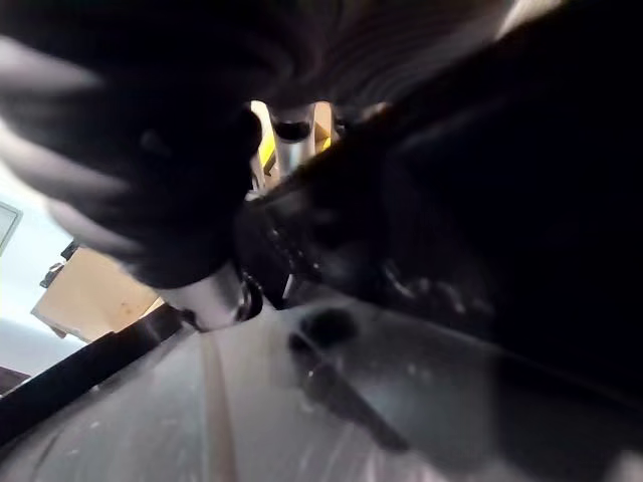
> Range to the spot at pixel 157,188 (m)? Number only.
0.064
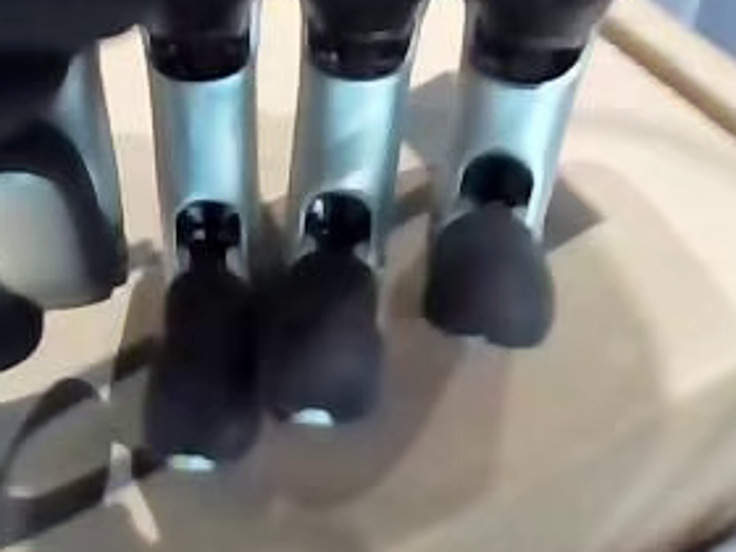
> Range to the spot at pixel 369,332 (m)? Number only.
0.101
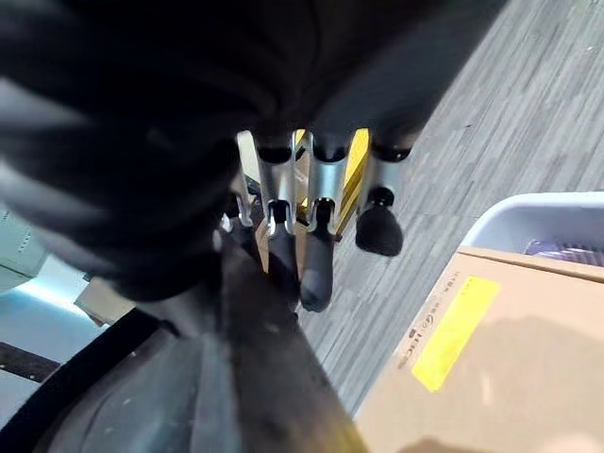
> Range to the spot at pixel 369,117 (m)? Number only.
0.097
